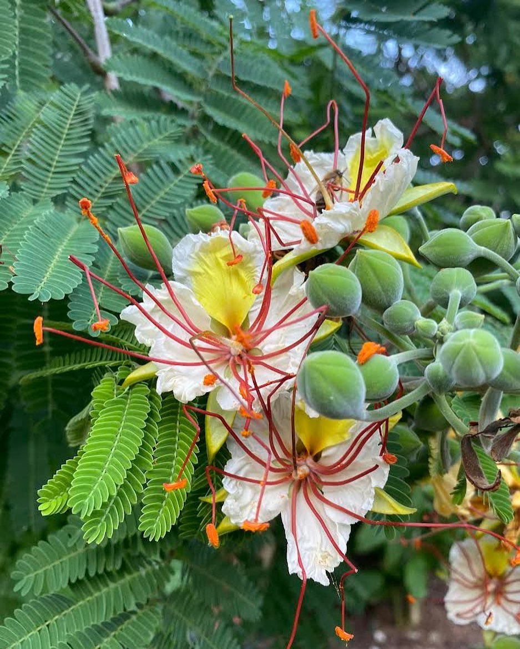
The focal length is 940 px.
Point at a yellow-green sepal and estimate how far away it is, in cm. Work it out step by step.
Position in the image: (216, 425)
Endpoints: (212, 461), (219, 388)
Apparent size = √((219 - 212)² + (461 - 388)²) = 73 px
Actual size ≈ 2.6 cm
Distance = focal length · actual size / apparent size = 940 · 2.6 / 73 = 33.5 cm
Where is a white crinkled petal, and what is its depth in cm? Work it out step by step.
Position in the image: (169, 346)
Endpoints: (151, 285), (190, 399)
Apparent size = √((190 - 151)² + (399 - 285)²) = 120 px
Actual size ≈ 4.4 cm
Distance = focal length · actual size / apparent size = 940 · 4.4 / 120 = 34.5 cm
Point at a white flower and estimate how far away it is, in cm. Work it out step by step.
Position in the image: (222, 322)
Endpoints: (121, 316), (314, 322)
Apparent size = √((314 - 121)² + (322 - 316)²) = 193 px
Actual size ≈ 7.1 cm
Distance = focal length · actual size / apparent size = 940 · 7.1 / 193 = 34.6 cm
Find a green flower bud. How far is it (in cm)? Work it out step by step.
Position in the image: (332, 386)
Endpoints: (306, 357), (363, 417)
Apparent size = √((363 - 306)² + (417 - 357)²) = 83 px
Actual size ≈ 2.6 cm
Distance = focal length · actual size / apparent size = 940 · 2.6 / 83 = 29.4 cm
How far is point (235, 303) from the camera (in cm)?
35.4
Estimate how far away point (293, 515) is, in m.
0.333
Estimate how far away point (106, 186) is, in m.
0.418
